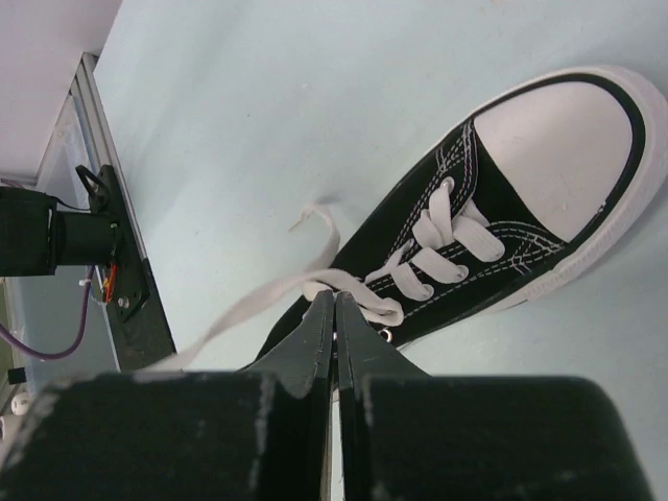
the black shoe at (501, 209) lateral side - right
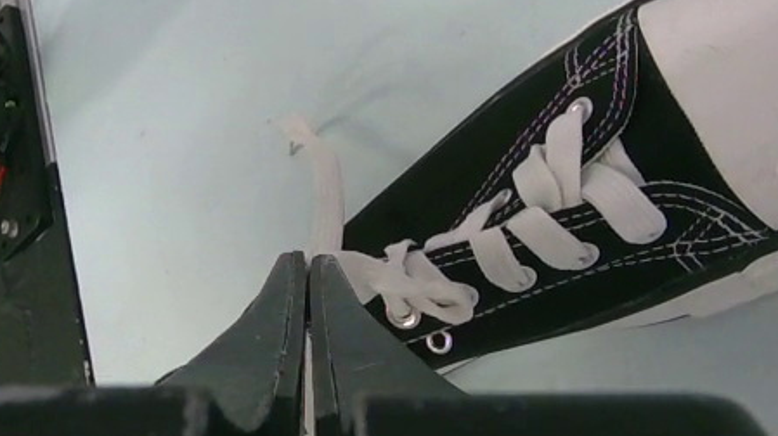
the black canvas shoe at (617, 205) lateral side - right
